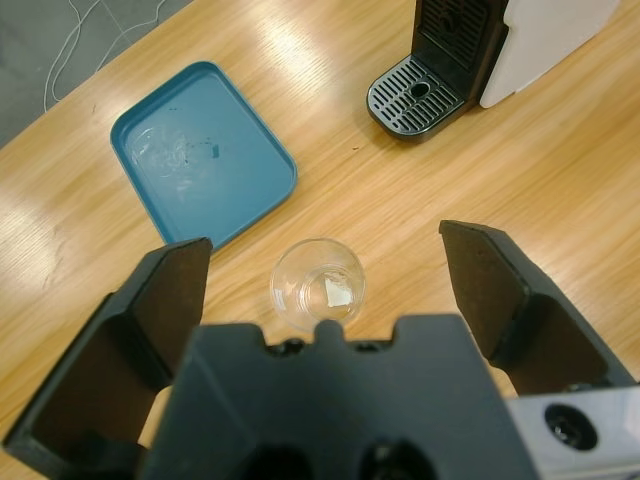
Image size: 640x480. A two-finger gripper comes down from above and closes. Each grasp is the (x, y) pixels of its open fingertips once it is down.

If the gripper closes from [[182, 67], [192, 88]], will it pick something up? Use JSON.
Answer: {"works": true}

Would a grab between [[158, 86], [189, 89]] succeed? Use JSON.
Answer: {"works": false, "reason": "off_balance"}

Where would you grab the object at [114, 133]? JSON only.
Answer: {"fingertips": [[245, 122], [264, 109]]}

